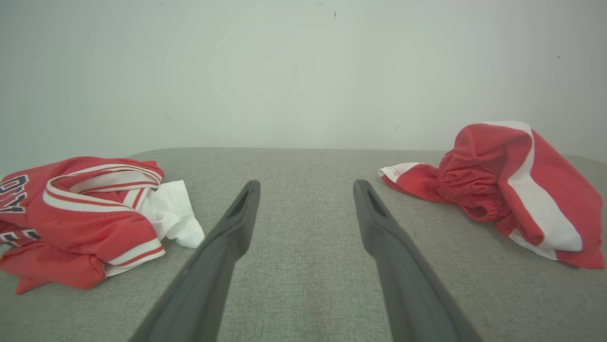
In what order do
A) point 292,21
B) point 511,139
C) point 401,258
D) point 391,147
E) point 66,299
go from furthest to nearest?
point 391,147
point 292,21
point 511,139
point 66,299
point 401,258

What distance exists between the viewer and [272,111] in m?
0.580

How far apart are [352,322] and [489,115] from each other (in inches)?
26.99

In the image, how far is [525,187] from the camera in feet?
0.765

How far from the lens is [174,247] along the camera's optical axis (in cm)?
23.1

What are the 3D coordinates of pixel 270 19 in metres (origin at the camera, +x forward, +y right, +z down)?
(0.484, -0.070, -0.353)

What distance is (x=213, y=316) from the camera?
64 millimetres

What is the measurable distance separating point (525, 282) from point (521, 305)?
0.087 feet

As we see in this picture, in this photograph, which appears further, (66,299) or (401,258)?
(66,299)

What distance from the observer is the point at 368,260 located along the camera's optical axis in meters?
0.220

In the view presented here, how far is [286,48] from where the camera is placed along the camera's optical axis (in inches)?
20.15

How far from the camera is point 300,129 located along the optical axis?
1.983 ft

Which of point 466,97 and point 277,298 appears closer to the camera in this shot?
point 277,298

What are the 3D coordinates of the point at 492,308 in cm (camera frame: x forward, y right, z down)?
(18.5, 16.0, 10.7)

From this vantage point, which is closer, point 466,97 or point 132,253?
point 132,253

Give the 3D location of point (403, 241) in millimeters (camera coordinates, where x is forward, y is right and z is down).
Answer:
(73, 32, 19)

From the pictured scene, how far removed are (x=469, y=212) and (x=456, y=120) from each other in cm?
44.4

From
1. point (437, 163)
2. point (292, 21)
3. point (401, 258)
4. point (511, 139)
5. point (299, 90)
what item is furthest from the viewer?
point (299, 90)

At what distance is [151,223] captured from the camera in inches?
8.24

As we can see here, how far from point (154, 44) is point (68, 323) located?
55.8 centimetres

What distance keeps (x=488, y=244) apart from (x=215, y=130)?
0.597 metres

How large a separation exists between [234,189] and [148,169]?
11.6 cm

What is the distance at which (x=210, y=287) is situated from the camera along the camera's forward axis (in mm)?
63
